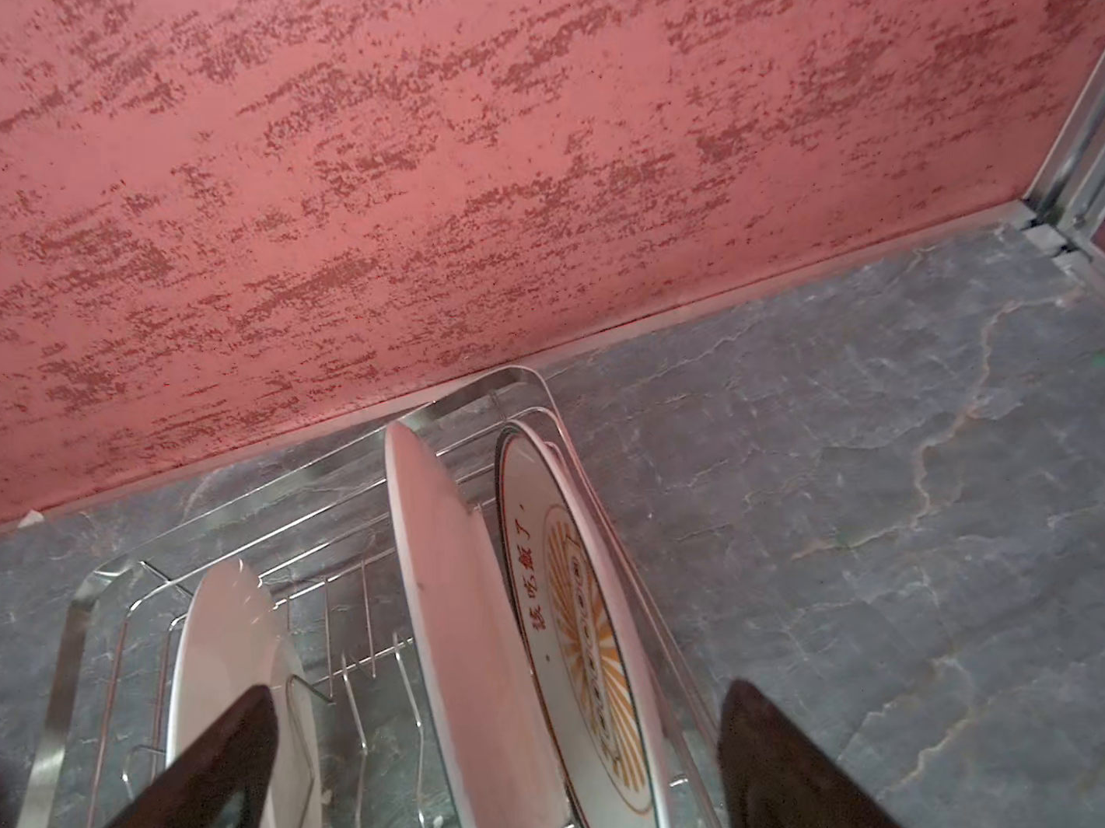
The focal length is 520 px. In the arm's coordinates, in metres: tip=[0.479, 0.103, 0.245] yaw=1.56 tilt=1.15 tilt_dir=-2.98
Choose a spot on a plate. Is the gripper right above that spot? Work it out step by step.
Plate: at (486, 711)
Spot straight below the gripper: (643, 798)
Error right in the picture ≈ -0.017 m
Error up in the picture ≈ 0.009 m
Picture right, in the arm's axes = (cos(yaw), sin(yaw)) = (cos(1.56), sin(1.56)) = (0.011, 1.000)
Picture up, in the arm's axes = (-sin(yaw), cos(yaw)) = (-1.000, 0.011)
Move = error right × picture right + error up × picture up = -0.017 × (0.011, 1.000) + 0.009 × (-1.000, 0.011) = (-0.009, -0.017) m
New position = tip + move = (0.479, 0.103) + (-0.009, -0.017) = (0.470, 0.086) m
Length of the move = √((-0.009)² + (-0.017)²) = 0.019 m
Lined up (within 0.02 m)? 0.019 < 0.02, so yes
